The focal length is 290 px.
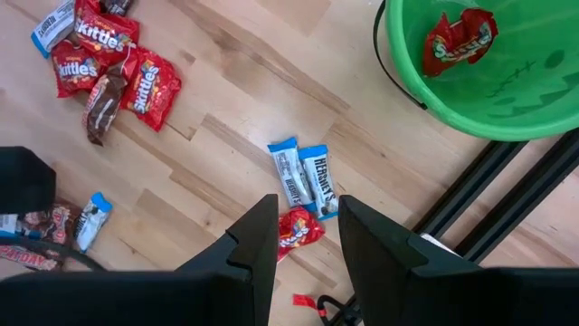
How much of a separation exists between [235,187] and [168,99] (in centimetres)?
13.2

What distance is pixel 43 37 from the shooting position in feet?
1.11

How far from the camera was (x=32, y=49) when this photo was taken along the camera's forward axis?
360mm

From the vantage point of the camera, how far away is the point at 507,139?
0.637 ft

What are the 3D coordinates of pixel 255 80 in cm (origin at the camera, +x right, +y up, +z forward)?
(-3.8, 9.3, 33.7)

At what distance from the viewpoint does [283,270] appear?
1.257 feet

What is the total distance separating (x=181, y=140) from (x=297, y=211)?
0.17m

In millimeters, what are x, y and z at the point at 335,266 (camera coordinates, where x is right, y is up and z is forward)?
(59, -134, 374)

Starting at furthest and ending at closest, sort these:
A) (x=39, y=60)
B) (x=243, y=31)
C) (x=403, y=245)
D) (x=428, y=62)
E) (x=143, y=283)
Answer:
1. (x=39, y=60)
2. (x=243, y=31)
3. (x=428, y=62)
4. (x=403, y=245)
5. (x=143, y=283)

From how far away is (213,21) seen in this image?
0.33 m

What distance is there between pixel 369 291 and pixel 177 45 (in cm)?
34.5

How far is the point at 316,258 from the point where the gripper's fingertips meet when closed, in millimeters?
286

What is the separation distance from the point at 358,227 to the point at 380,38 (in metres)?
0.28

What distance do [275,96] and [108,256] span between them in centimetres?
32.5

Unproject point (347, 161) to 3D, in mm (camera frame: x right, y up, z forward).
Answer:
(69, 0, 344)

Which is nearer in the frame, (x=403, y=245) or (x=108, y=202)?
(x=403, y=245)

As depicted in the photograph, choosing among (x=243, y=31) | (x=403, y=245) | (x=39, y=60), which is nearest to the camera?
(x=403, y=245)

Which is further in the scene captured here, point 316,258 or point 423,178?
point 316,258

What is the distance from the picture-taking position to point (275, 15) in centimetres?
32.0

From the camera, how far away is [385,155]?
1.106 ft

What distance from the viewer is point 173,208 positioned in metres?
0.38

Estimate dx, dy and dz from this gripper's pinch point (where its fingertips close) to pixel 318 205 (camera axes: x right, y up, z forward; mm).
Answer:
(24, -31, 230)

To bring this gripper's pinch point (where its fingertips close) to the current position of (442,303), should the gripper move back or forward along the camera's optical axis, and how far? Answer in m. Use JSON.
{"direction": "back", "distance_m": 0.062}

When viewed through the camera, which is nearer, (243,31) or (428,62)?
(428,62)

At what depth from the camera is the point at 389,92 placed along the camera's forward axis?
12.71 inches

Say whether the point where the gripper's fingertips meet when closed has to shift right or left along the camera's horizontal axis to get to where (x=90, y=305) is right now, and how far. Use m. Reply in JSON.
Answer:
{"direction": "left", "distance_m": 0.034}

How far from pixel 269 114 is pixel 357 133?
4.11 inches
